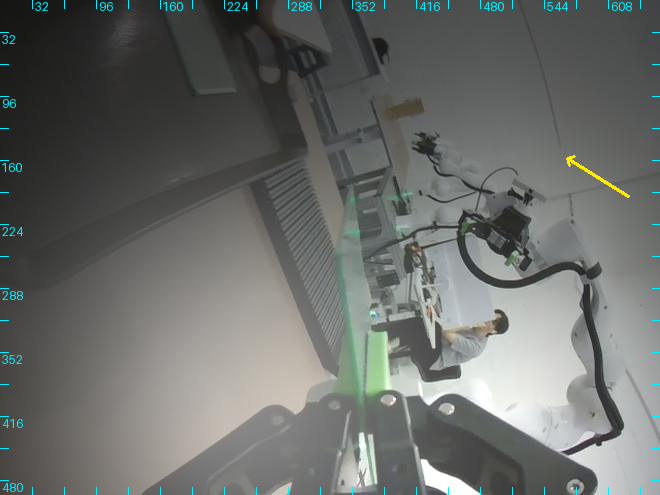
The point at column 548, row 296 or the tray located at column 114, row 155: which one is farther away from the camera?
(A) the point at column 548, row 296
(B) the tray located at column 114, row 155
A
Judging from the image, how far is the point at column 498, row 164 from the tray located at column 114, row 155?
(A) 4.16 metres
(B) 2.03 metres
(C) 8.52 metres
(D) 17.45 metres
A
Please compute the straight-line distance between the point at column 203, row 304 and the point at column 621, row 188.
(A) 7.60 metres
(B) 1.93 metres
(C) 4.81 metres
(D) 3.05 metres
C
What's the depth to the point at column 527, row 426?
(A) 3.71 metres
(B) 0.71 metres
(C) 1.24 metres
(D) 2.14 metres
B
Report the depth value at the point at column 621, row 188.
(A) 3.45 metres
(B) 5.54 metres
A
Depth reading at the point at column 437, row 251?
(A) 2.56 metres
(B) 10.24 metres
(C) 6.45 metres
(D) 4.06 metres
A
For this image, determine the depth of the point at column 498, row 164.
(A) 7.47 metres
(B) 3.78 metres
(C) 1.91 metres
B
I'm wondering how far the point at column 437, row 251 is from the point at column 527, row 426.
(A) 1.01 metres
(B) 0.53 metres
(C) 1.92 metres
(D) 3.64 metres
C
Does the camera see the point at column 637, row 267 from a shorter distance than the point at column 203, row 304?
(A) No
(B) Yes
A
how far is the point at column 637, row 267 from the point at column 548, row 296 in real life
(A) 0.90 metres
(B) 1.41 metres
B
